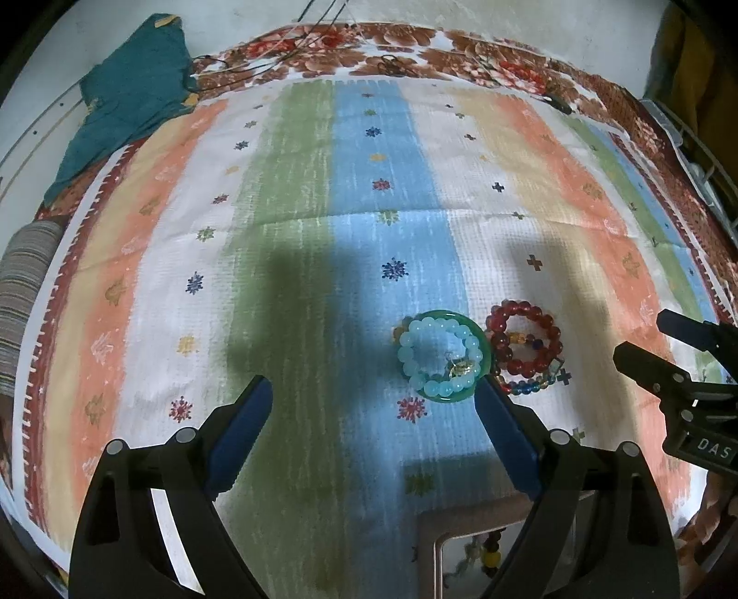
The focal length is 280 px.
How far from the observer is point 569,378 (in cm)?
20.3

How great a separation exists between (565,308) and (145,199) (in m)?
0.535

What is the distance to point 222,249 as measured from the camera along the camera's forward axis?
0.246 metres

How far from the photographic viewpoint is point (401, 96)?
397 mm

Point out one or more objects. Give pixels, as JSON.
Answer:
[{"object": "floral bedspread", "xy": [415, 51]}, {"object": "metal tin", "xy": [466, 553]}, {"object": "green bangle", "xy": [461, 318]}, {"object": "wire rack", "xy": [692, 152]}, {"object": "multicoloured bead string", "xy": [531, 387]}, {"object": "striped roll", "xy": [23, 300]}]

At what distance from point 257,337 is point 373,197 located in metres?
0.180

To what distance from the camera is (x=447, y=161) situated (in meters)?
0.314

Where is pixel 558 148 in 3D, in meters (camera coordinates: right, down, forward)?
(0.329, -0.279, 0.370)

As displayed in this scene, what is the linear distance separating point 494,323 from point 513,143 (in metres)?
0.318

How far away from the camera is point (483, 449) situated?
18.2 centimetres

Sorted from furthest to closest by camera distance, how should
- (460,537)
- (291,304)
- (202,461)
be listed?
(291,304) → (460,537) → (202,461)

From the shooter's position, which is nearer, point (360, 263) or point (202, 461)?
point (202, 461)

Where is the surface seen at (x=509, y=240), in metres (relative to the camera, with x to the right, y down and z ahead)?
(0.137, -0.064, 0.259)

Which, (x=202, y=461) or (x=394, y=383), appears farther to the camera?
(x=394, y=383)

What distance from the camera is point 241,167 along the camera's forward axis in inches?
11.91

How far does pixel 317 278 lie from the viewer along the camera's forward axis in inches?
9.37

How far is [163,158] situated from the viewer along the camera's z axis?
32.4 centimetres

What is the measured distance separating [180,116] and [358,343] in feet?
1.965
